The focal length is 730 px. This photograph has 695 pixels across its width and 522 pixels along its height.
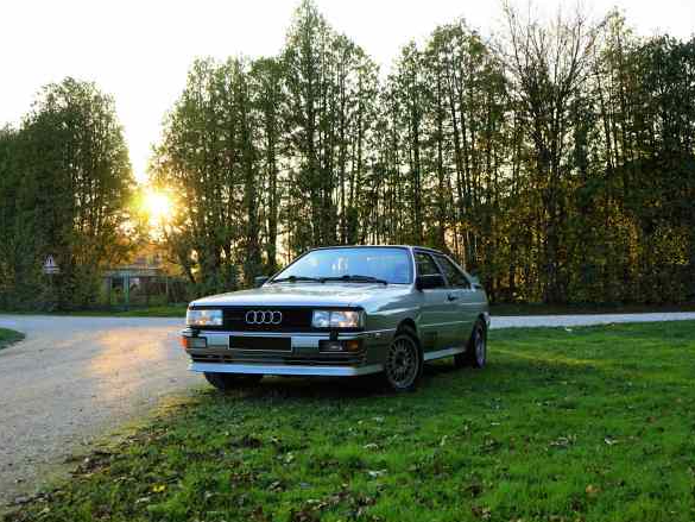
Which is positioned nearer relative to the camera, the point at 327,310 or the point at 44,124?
the point at 327,310

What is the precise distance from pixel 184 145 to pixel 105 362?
2259cm

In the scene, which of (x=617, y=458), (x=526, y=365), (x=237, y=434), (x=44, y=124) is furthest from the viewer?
(x=44, y=124)

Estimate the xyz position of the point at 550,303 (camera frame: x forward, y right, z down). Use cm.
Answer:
(2712, 757, 159)

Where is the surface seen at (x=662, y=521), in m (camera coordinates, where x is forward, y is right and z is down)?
(3.59, 1.56, 1.29)

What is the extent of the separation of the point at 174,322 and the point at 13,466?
18.7m

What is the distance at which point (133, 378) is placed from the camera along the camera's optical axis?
9759 mm

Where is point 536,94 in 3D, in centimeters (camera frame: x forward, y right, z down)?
(2779, 718, -632)

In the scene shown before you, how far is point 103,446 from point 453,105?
26.2m

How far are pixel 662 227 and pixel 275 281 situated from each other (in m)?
20.9

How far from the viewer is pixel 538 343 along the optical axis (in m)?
13.9

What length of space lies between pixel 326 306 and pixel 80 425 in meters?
2.48

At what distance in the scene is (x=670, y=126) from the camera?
27.1 meters

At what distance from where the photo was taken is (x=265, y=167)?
31.6 m

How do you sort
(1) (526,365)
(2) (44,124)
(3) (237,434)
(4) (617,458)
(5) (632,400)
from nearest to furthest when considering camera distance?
(4) (617,458)
(3) (237,434)
(5) (632,400)
(1) (526,365)
(2) (44,124)

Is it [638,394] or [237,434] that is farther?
[638,394]

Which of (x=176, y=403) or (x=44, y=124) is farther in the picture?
(x=44, y=124)

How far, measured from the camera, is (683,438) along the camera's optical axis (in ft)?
17.4

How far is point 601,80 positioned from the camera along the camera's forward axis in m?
28.2

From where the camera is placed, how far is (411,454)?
5.00 m

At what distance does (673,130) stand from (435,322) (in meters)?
22.2

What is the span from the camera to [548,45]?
91.6 ft

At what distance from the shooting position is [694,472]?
14.5ft
